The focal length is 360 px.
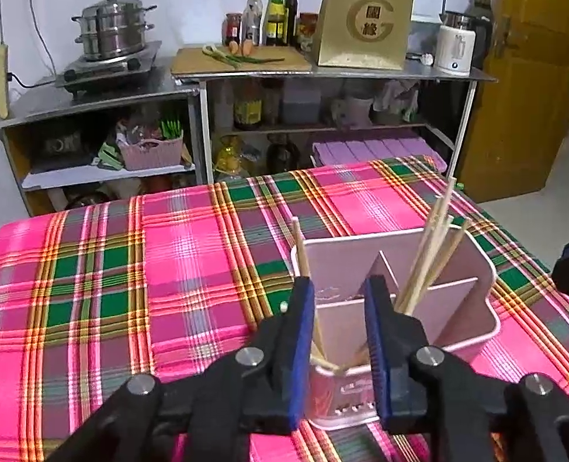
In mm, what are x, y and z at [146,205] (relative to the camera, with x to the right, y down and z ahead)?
(-213, -34, 523)

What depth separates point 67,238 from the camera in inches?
18.09

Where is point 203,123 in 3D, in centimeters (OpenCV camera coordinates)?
(-26.4, -33.1, 108.3)

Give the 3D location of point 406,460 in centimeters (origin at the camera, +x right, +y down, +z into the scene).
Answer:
(9.5, 20.3, 25.3)

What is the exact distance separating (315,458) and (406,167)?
51.9 cm

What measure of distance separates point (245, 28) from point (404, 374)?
147.6 cm

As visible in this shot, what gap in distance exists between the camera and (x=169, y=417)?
7.0 cm

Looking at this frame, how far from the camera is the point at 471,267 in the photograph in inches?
10.43

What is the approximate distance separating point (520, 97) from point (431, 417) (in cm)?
177.3

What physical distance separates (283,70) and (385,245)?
0.901 m

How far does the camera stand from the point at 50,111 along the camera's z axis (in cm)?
89.3

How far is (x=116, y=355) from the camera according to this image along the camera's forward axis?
332 millimetres

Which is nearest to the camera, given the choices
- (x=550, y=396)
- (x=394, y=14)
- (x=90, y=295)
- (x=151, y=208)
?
(x=550, y=396)

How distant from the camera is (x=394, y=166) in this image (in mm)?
628

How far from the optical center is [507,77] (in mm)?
1241

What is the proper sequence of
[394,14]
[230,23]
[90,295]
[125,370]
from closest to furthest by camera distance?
[125,370]
[90,295]
[394,14]
[230,23]

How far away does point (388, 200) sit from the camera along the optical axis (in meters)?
0.547

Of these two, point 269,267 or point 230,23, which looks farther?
point 230,23

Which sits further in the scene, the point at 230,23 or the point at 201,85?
the point at 230,23

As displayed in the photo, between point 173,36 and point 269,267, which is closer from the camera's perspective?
point 269,267

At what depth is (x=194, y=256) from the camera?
0.447 meters

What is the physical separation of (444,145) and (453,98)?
0.718 feet

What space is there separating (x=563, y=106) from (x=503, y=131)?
0.532 metres
